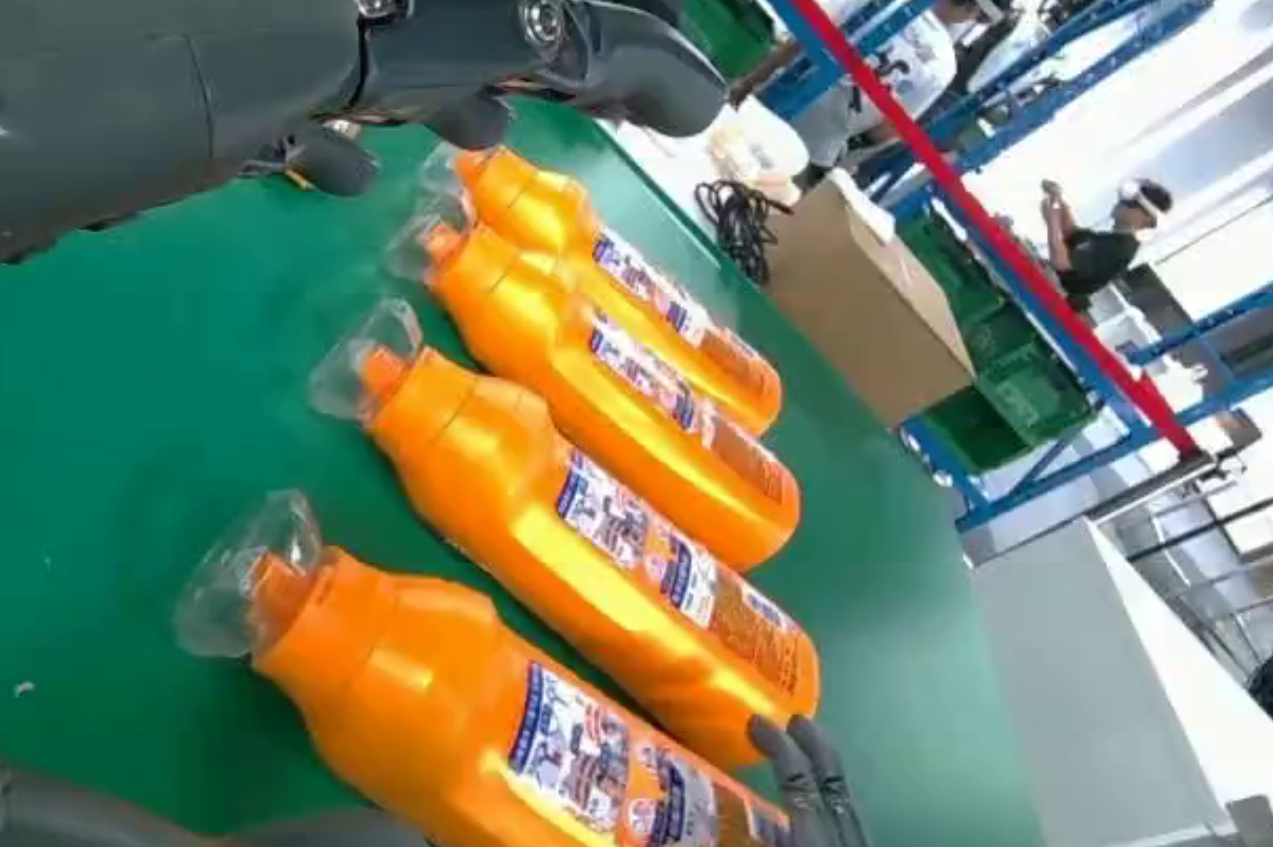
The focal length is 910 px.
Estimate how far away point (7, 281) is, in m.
0.334
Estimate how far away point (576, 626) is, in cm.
38.0
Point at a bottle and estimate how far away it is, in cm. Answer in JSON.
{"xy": [660, 614], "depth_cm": 38.0}
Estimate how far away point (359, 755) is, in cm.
27.4
